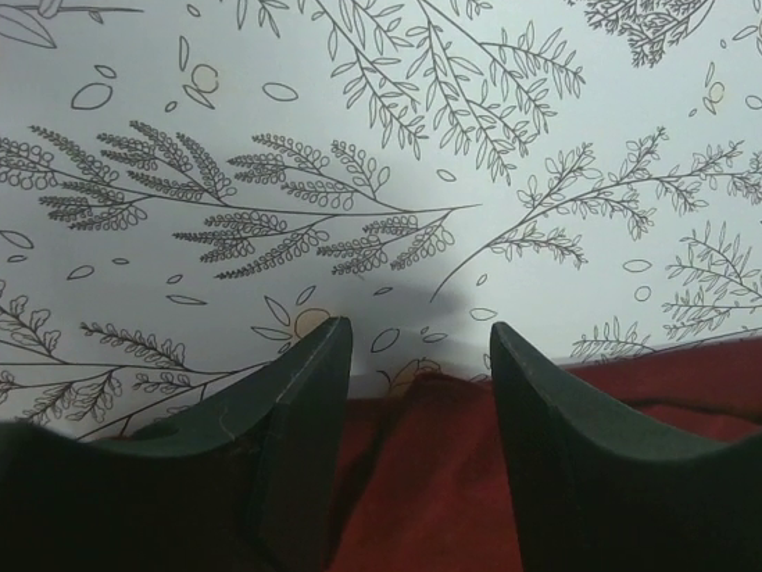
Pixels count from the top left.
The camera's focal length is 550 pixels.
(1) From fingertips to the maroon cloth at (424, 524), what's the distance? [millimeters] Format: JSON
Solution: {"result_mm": 66}
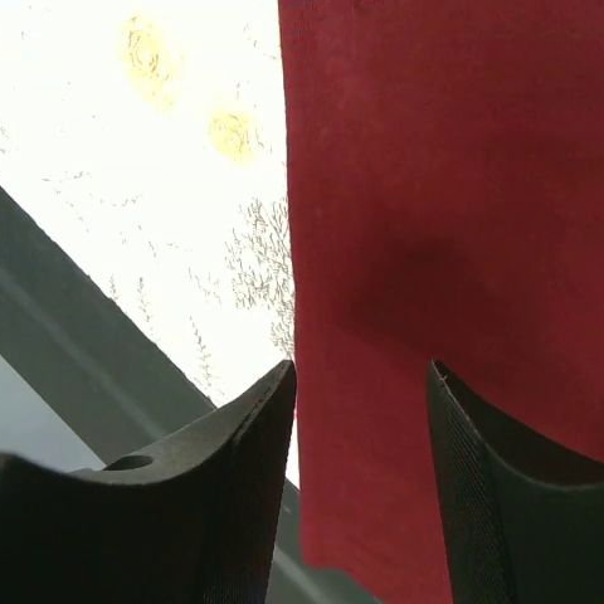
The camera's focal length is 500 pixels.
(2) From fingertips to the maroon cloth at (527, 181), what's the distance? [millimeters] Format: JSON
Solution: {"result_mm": 72}
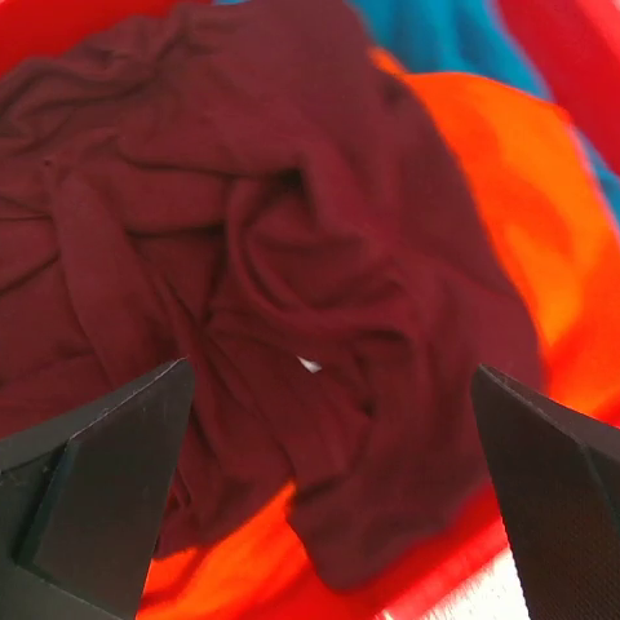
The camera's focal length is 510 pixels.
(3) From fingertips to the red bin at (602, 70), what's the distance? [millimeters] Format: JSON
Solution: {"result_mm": 181}
